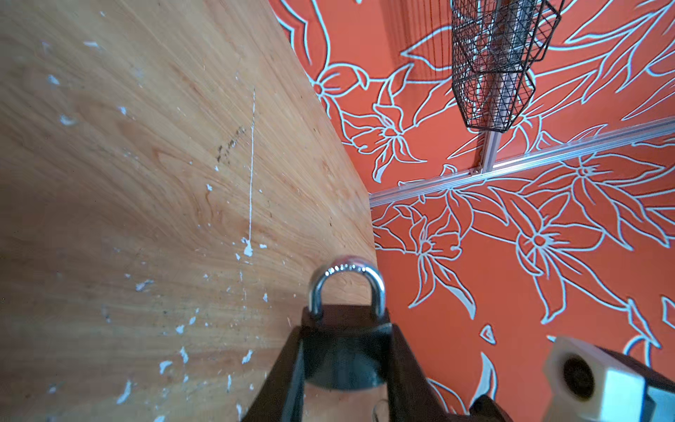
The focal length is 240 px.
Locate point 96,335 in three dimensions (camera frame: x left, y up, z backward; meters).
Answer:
(0.109, -0.055, -0.104)

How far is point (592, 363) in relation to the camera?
12.9cm

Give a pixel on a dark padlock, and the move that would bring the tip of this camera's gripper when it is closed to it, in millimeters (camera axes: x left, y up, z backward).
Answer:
(345, 354), offset (-1, 4, 16)

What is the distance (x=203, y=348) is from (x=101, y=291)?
0.216 feet

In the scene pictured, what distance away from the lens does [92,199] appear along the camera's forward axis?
11.3 centimetres

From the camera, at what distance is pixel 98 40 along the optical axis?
0.426 feet

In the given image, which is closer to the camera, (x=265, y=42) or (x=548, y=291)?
(x=265, y=42)

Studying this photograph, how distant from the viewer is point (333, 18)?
414 mm

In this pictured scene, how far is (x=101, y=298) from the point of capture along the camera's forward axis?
10.8 centimetres

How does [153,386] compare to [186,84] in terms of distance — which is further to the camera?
[186,84]

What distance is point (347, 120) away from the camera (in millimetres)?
598

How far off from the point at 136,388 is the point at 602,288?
0.86 meters

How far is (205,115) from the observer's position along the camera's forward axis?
19.2cm

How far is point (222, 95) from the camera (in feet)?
0.71

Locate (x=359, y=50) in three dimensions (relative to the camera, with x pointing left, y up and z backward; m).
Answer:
(-0.032, 0.278, -0.461)

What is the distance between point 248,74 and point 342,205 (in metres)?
0.29

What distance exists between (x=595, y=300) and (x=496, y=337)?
0.24 m

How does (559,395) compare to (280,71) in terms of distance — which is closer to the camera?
(559,395)
